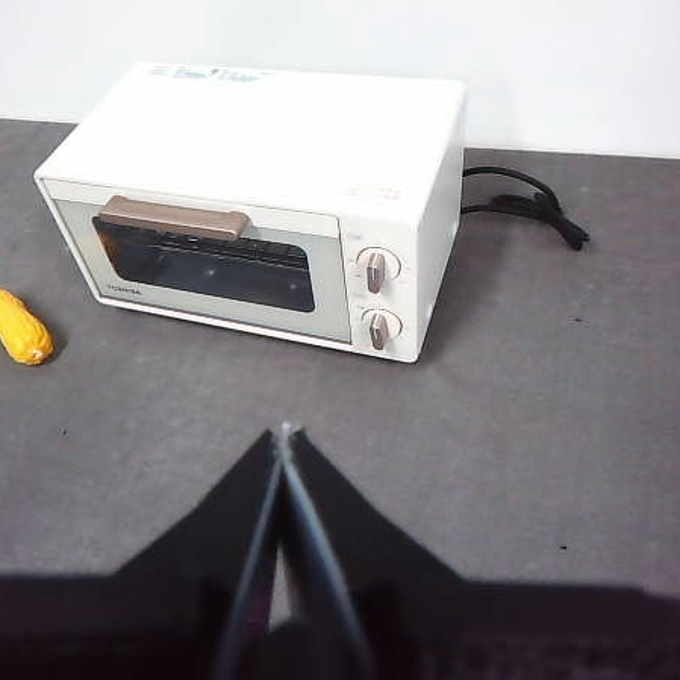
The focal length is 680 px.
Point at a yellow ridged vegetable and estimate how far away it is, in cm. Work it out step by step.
Pixel: (24, 338)
Edges: (0, 340), (30, 312)
Size in the image = sqrt((30 - 0)^2 + (340 - 312)^2) = 41 px
True size ≈ 4.2 cm
Distance from the camera = focal length * true size / size in the image = 680 * 4.2 / 41 = 69.7 cm
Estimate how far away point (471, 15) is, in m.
0.77
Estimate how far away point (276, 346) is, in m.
0.72
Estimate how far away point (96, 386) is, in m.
0.71
